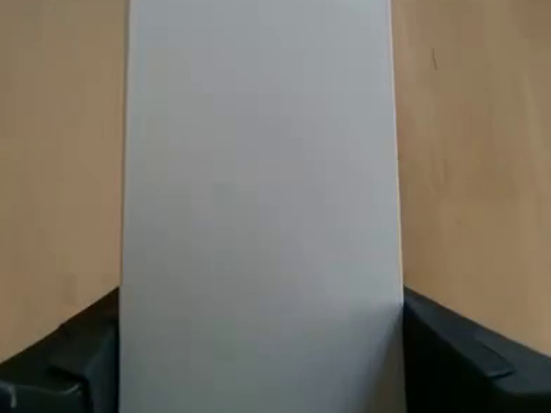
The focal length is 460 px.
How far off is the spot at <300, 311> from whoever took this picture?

about 76 mm

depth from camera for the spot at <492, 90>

about 211 mm

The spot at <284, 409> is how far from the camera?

about 73 mm

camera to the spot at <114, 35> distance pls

about 176 mm

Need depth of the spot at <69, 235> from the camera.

about 165 mm

